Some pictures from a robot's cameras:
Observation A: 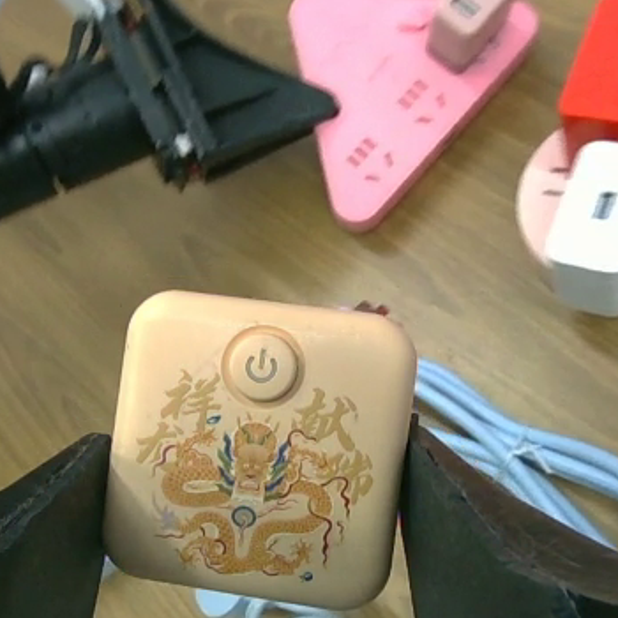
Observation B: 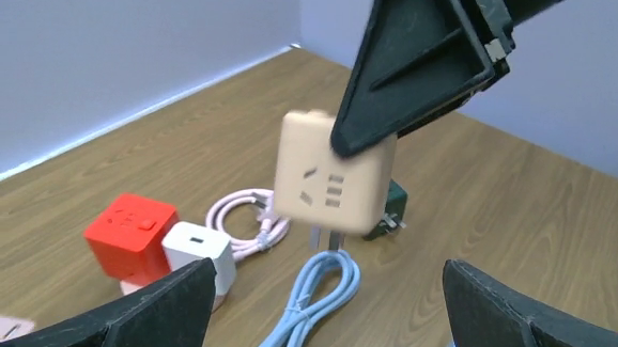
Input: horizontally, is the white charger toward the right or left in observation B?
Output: left
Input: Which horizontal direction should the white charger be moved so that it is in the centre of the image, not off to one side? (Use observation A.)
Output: left
